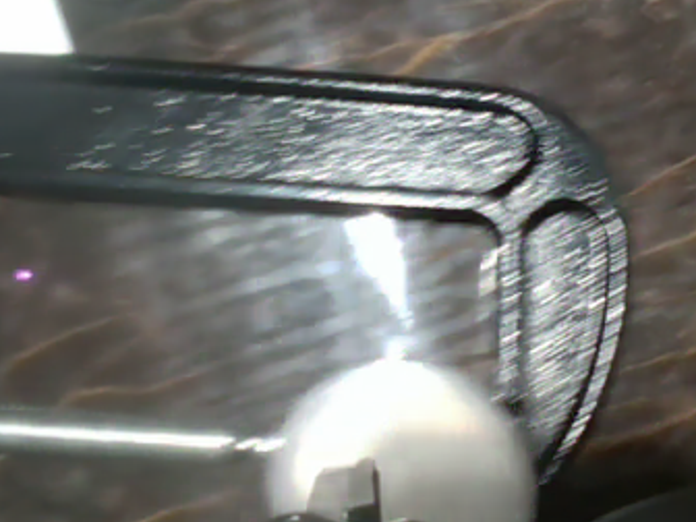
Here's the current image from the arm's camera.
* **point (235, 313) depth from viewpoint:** 0.317m
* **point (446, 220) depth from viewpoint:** 0.313m
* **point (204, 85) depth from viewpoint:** 0.311m
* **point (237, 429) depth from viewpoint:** 0.306m
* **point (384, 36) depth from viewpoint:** 0.321m
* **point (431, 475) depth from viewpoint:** 0.237m
